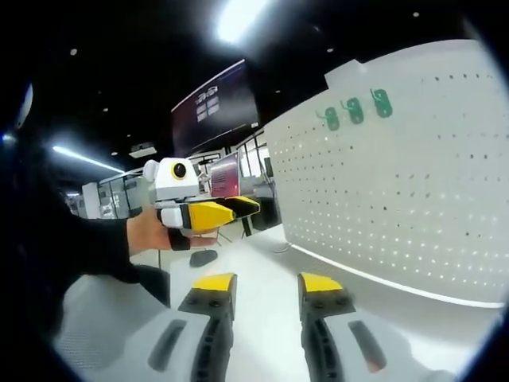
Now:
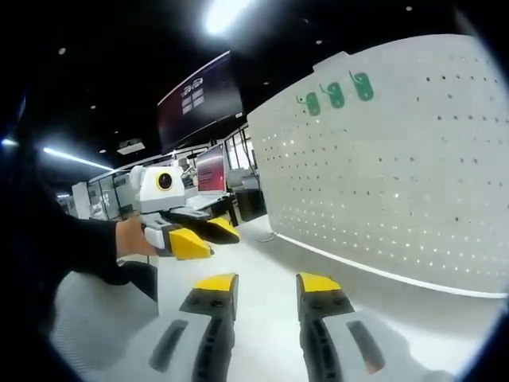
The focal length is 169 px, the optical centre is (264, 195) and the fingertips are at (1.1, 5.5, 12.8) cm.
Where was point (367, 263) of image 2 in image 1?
[379, 275]
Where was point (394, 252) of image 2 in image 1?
[405, 265]
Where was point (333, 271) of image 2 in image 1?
[346, 282]
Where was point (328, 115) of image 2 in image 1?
[346, 130]
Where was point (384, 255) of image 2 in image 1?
[396, 267]
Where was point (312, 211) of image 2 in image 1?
[328, 223]
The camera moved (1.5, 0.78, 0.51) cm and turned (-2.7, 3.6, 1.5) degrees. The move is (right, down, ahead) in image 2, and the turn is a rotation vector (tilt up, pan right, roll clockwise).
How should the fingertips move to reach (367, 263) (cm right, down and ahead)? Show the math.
Match in image 1: (379, 275)
Lens distortion: too large to triangulate
Depth: about 25.4 cm
Right of the camera: about 19.2 cm
Down from the camera: about 12.9 cm
Offset = (right, down, depth) - fingertips = (19.2, 12.9, 25.4) - (1.1, 5.5, 12.8) = (18.1, 7.4, 12.6) cm
Would the fingertips close on that exact spot? no
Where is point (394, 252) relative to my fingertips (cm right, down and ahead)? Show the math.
Match in image 1: (405, 265)
Lens distortion: too large to triangulate
Depth: about 20.2 cm
Right of the camera: about 21.1 cm
Down from the camera: about 9.4 cm
Offset = (right, down, depth) - fingertips = (21.1, 9.4, 20.2) - (1.1, 5.5, 12.8) = (20.0, 3.9, 7.4) cm
Would the fingertips close on that exact spot? no
